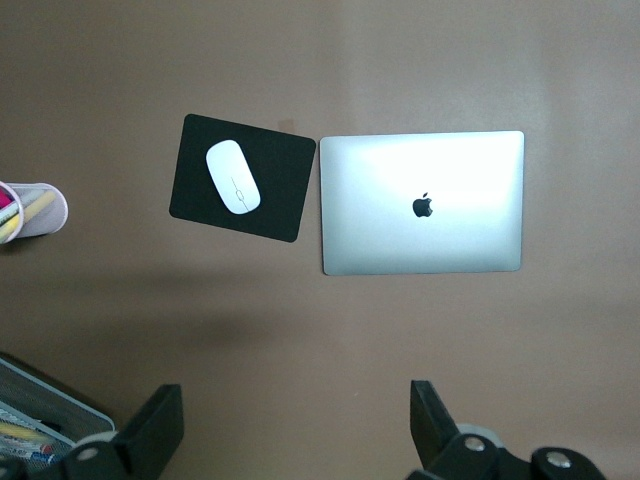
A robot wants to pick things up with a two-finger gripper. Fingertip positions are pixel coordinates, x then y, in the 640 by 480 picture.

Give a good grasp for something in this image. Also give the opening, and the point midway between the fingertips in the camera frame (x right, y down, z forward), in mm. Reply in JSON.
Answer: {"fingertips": [[212, 187], [256, 167]], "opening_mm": 75, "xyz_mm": [-136, -102, 593]}

